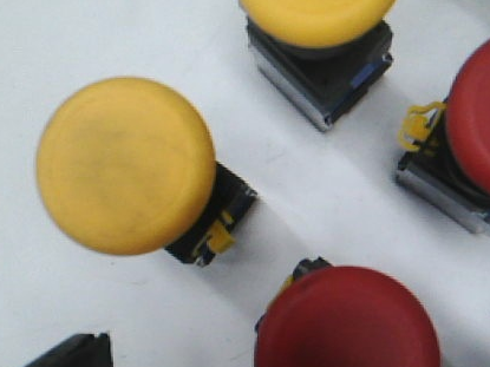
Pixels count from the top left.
Looking at the yellow button near (125, 150), how wide is it?
[a] 37 mm
[b] 8 mm
[c] 17 mm
=> a
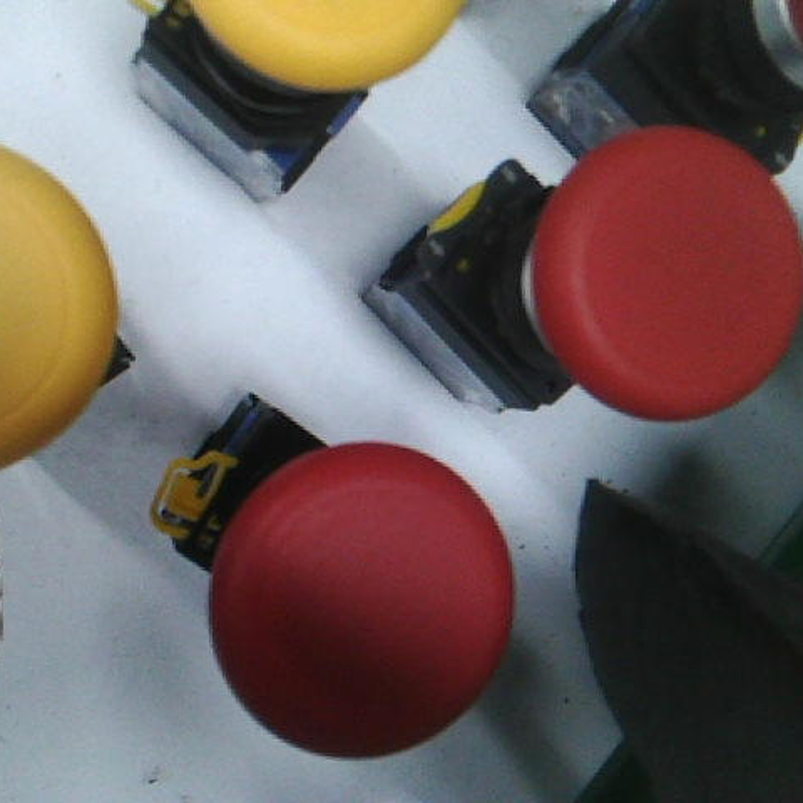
Looking at the red button near (362, 572), how wide is it?
[a] 37 mm
[b] 129 mm
[c] 69 mm
=> a
